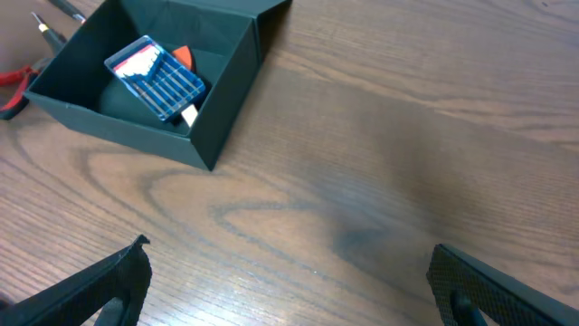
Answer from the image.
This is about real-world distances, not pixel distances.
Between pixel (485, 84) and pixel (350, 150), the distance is 225 millimeters.
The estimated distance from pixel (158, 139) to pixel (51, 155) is 176 millimeters.
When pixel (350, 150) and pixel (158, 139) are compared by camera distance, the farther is pixel (350, 150).
